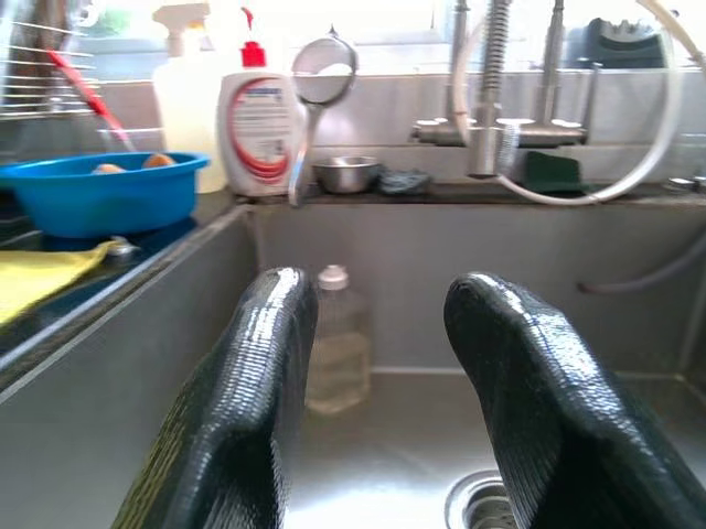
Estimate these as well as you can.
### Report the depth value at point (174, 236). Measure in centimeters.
That's 36 cm.

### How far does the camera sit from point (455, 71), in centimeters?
I'd say 45 cm.

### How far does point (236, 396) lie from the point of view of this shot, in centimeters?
The depth is 6 cm.

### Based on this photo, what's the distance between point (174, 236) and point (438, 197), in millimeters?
Just about 274 mm.

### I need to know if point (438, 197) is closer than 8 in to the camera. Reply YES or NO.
NO

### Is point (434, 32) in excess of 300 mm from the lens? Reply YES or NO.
YES

